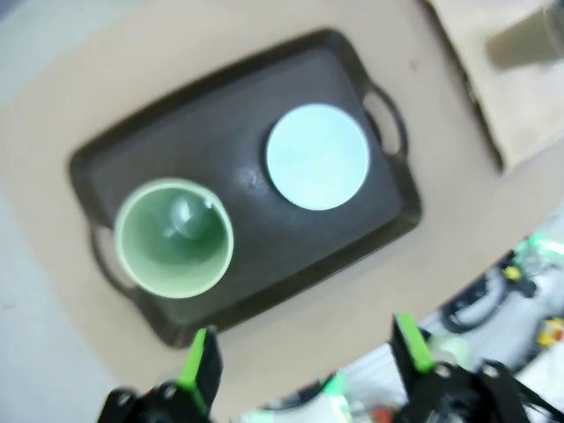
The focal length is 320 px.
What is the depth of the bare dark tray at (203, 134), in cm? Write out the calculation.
True size: about 28.2 cm
Edge pixels: (194, 83), (301, 289)
Size in pixels = sqrt((301 - 194)^2 + (289 - 83)^2) = 232 px
Depth = focal length * true size / size in pixels = 320 * 28.2 / 232 = 38.9 cm
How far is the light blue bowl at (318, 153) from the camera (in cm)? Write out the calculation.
True size: about 11.6 cm
Edge pixels: (318, 104), (318, 210)
Size in pixels = 210 - 104 = 106 px
Depth = focal length * true size / size in pixels = 320 * 11.6 / 106 = 35.0 cm
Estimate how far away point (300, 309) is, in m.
0.425
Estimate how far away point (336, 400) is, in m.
0.594
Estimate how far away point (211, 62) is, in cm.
36.0
